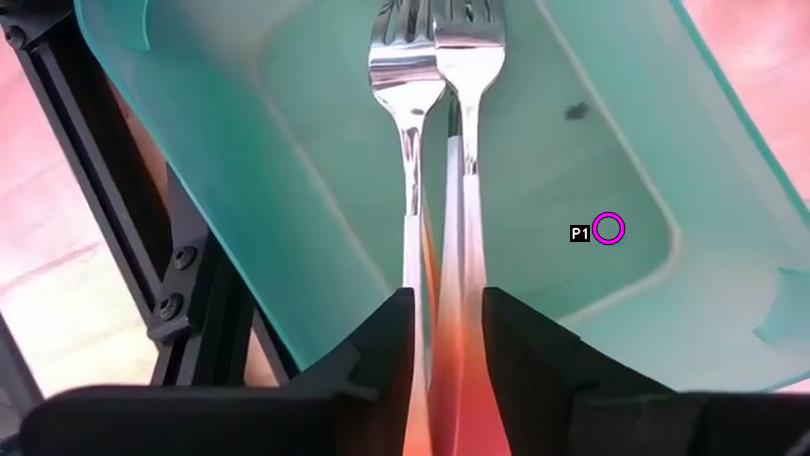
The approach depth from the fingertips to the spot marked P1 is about 5 cm.
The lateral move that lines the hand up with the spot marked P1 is 7 cm right.
